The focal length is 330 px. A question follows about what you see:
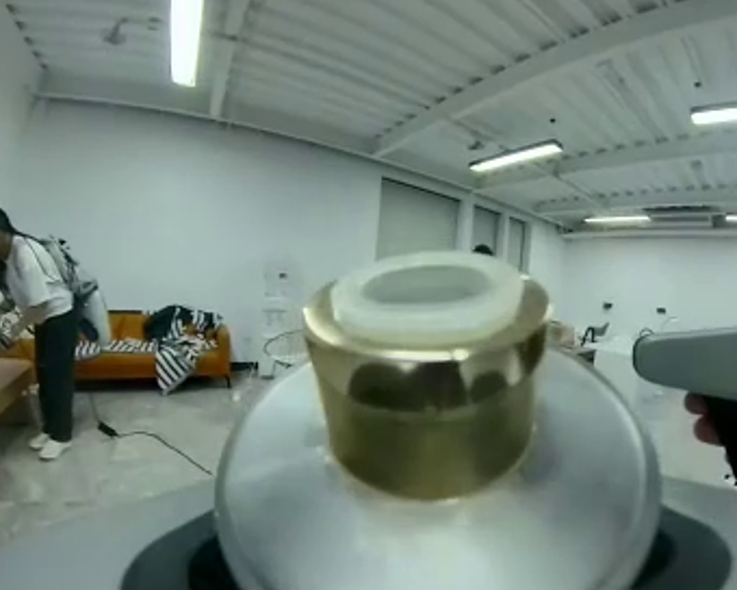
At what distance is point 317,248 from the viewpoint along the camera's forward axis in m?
3.88

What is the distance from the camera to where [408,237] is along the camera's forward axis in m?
4.57

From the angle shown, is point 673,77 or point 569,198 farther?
point 569,198

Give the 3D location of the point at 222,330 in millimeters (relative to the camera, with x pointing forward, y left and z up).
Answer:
(3180, 1455, -345)

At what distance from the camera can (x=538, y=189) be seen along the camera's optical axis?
475.2 centimetres

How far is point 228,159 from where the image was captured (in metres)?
3.30

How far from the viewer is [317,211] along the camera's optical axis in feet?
12.60

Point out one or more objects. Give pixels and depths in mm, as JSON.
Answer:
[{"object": "container", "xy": [428, 402], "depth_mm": 63}]

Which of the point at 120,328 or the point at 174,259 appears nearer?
the point at 120,328

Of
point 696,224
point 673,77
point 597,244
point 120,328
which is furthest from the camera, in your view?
point 597,244

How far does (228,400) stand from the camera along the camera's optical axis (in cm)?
266.0

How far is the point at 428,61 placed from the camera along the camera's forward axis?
221.9 cm

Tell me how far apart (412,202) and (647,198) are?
3.65 meters

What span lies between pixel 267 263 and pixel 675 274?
21.702 ft

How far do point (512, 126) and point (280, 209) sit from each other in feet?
8.72

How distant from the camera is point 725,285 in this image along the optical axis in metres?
3.55

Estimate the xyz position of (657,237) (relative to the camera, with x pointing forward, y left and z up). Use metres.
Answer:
(4.597, -5.293, 1.140)

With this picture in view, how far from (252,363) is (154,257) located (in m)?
1.50
